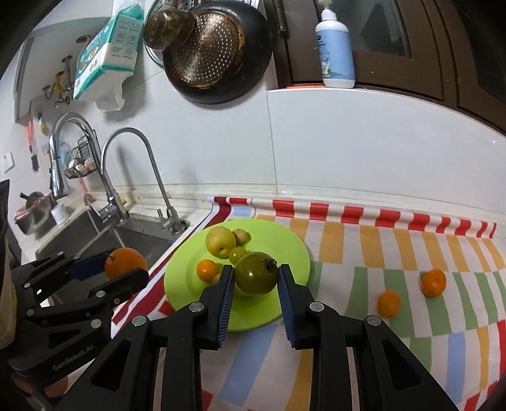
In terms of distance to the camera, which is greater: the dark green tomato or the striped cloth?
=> I think the striped cloth.
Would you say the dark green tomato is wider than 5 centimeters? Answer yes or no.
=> No.
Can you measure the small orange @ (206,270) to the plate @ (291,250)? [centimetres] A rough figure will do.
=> Just about 13 centimeters.
